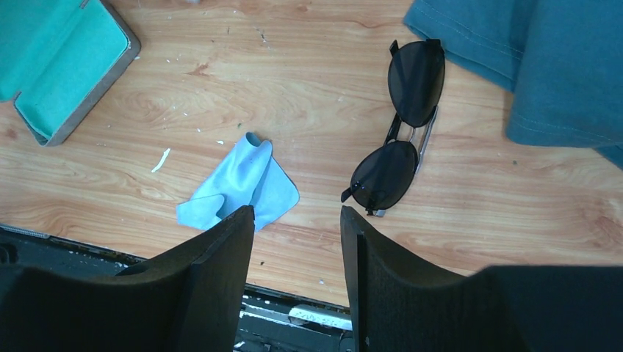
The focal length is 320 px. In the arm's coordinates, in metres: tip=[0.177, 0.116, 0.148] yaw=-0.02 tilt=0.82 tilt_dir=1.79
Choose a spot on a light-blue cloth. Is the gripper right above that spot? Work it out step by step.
Light-blue cloth: at (250, 181)
Where the gripper would land: (340, 185)
Offset right in the picture ≈ -0.085 m
Offset up in the picture ≈ 0.001 m
Picture right, in the arm's axes = (cos(yaw), sin(yaw)) = (cos(-0.02), sin(-0.02)) = (1.000, -0.020)
Picture up, in the arm's axes = (-sin(yaw), cos(yaw)) = (0.020, 1.000)
Move = offset right × picture right + offset up × picture up = -0.085 × (1.000, -0.020) + 0.001 × (0.020, 1.000) = (-0.085, 0.003) m
New position = tip + move = (0.177, 0.116) + (-0.085, 0.003) = (0.092, 0.119) m
Distance to move = √((-0.085)² + 0.003²) = 0.085 m
Lined up (within 0.02 m)? 0.085 ≥ 0.02, so no
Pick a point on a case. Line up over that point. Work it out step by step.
Case: at (70, 45)
Where the gripper would land: (340, 185)
Offset right in the picture ≈ -0.284 m
Offset up in the picture ≈ 0.139 m
Picture right, in the arm's axes = (cos(yaw), sin(yaw)) = (cos(-0.02), sin(-0.02)) = (1.000, -0.020)
Picture up, in the arm's axes = (-sin(yaw), cos(yaw)) = (0.020, 1.000)
Move = offset right × picture right + offset up × picture up = -0.284 × (1.000, -0.020) + 0.139 × (0.020, 1.000) = (-0.281, 0.145) m
New position = tip + move = (0.177, 0.116) + (-0.281, 0.145) = (-0.104, 0.261) m
Distance to move = √((-0.281)² + 0.145²) = 0.316 m
Lined up already (within 0.02 m)? 0.316 ≥ 0.02, so no
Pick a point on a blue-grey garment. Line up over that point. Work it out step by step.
Blue-grey garment: at (541, 45)
Where the gripper would land: (340, 185)
Offset right in the picture ≈ 0.134 m
Offset up in the picture ≈ 0.098 m
Picture right, in the arm's axes = (cos(yaw), sin(yaw)) = (cos(-0.02), sin(-0.02)) = (1.000, -0.020)
Picture up, in the arm's axes = (-sin(yaw), cos(yaw)) = (0.020, 1.000)
Move = offset right × picture right + offset up × picture up = 0.134 × (1.000, -0.020) + 0.098 × (0.020, 1.000) = (0.136, 0.095) m
New position = tip + move = (0.177, 0.116) + (0.136, 0.095) = (0.313, 0.211) m
Distance to move = √(0.136² + 0.095²) = 0.166 m
Lined up already (within 0.02 m)? 0.166 ≥ 0.02, so no
